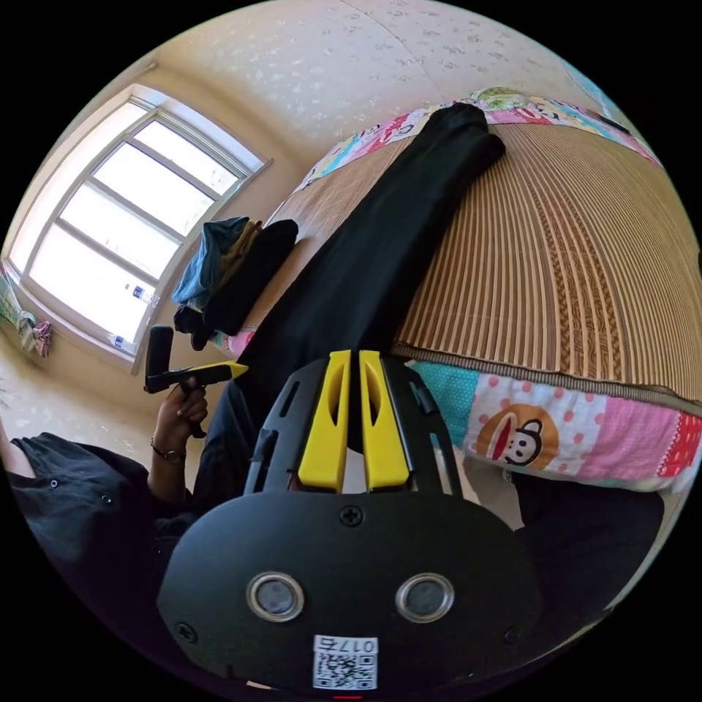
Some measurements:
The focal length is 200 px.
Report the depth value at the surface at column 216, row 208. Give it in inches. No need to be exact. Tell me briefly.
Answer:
About 46 inches.
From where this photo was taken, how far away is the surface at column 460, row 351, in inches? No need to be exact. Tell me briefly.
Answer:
Depth: 7 inches.
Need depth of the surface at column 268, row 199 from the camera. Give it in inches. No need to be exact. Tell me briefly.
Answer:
Depth: 51 inches.
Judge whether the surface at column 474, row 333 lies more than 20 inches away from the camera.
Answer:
nope
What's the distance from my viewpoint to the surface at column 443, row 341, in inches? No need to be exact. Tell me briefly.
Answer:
About 7 inches.
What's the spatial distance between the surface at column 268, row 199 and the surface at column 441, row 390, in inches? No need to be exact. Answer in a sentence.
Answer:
It's about 75 inches.
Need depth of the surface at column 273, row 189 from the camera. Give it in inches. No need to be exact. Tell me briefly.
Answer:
Depth: 51 inches.
